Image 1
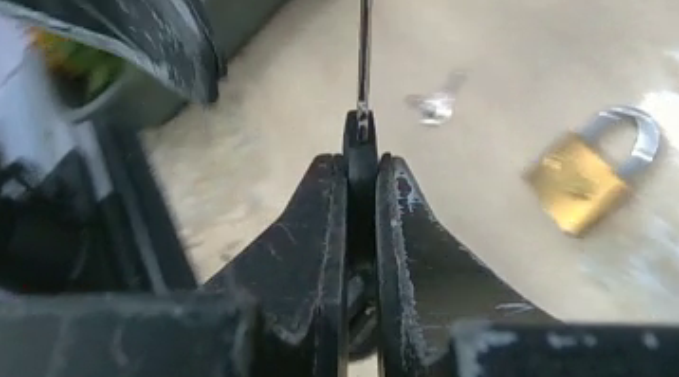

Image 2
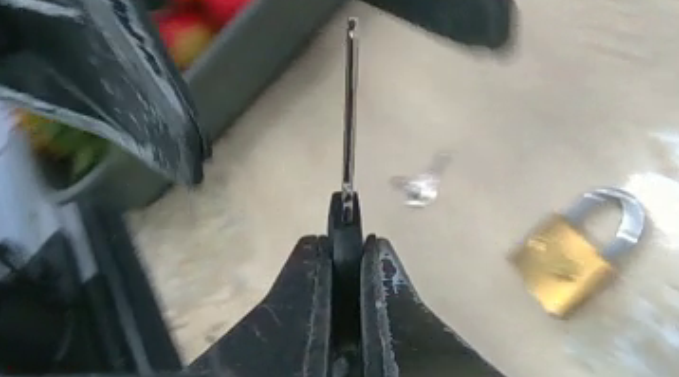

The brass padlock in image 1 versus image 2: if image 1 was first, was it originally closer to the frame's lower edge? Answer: No
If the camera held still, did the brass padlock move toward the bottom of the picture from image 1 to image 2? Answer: Yes
